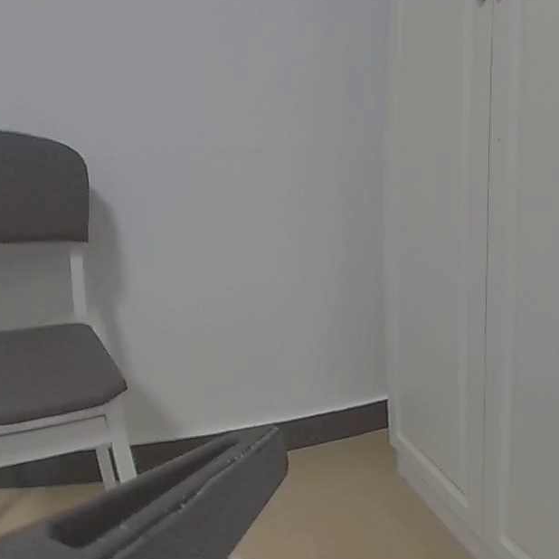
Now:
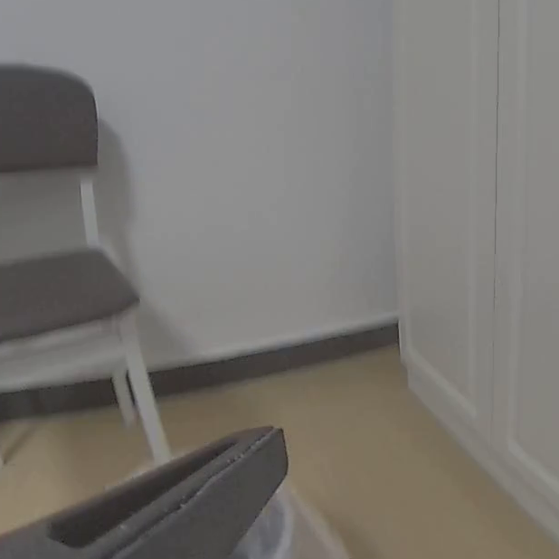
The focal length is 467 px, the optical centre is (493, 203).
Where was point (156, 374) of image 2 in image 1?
[140, 449]
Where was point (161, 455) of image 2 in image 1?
hidden
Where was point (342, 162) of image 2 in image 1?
[333, 241]
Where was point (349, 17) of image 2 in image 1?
[343, 97]
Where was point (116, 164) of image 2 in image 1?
[107, 236]
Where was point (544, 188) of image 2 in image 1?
[535, 287]
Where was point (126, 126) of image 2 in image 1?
[117, 199]
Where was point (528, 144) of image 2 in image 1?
[519, 241]
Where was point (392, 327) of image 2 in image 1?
[381, 410]
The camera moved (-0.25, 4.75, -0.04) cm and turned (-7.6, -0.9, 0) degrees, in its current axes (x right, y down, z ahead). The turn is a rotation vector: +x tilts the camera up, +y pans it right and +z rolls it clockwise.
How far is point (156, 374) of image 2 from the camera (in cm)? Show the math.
Same point in image 1: (140, 449)
Lens distortion: too large to triangulate
Depth ≈ 94.8 cm
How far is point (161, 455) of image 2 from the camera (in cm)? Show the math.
Same point in image 1: hidden, so can't triangulate
Depth ≈ 59.0 cm
